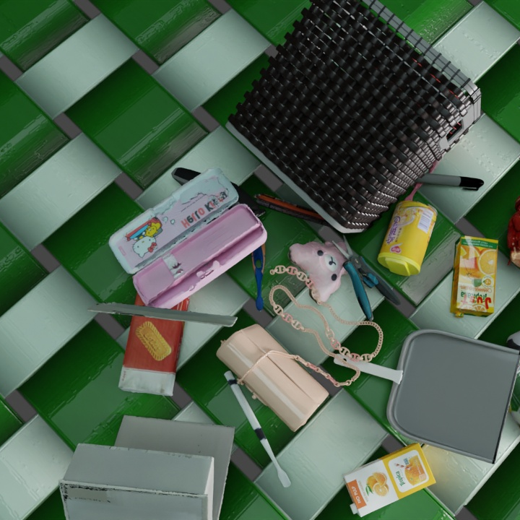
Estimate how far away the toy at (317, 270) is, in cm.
101.1
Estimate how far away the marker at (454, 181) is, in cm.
106.7
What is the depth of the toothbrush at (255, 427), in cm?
96.1
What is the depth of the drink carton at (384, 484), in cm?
94.1
